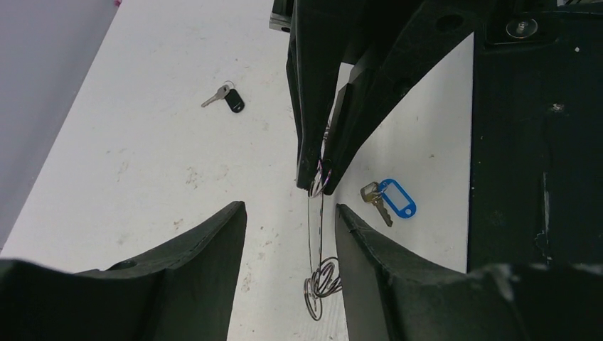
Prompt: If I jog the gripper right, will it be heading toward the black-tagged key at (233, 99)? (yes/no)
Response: no

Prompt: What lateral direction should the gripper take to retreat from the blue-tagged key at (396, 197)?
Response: left

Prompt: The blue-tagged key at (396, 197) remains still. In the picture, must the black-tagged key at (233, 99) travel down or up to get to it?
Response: down

